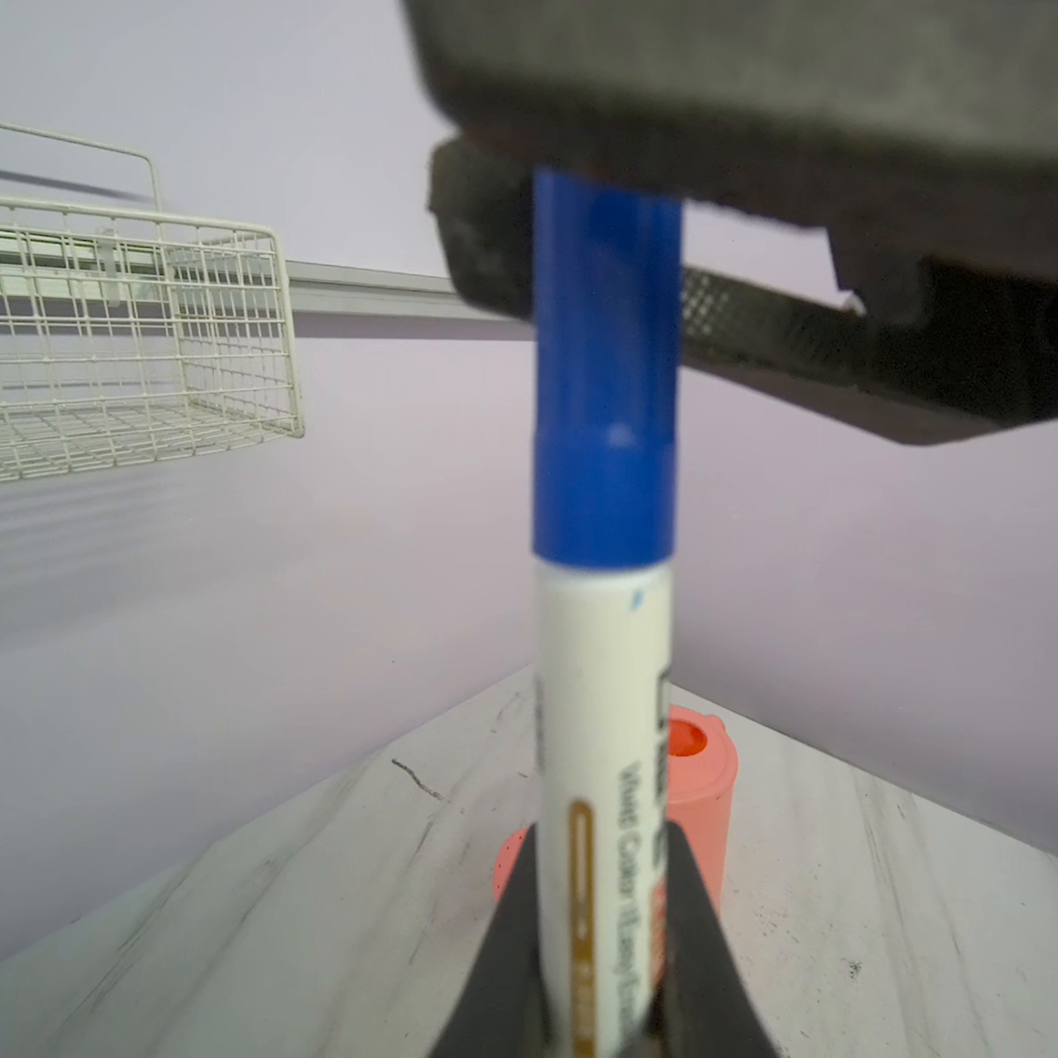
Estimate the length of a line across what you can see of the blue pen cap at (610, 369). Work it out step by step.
Actual size ≈ 1.2 cm
Edge pixels: (537, 369), (677, 369)
Apparent size = 677 - 537 = 140 px
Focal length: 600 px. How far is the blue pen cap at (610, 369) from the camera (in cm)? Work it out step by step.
Depth = focal length * actual size / apparent size = 600 * 1.2 / 140 = 5.1 cm
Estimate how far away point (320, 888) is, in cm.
41.3
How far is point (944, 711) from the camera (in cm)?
54.9
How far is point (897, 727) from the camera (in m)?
0.58
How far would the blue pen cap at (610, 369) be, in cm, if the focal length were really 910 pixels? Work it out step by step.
Depth = focal length * actual size / apparent size = 910 * 1.2 / 140 = 7.8 cm
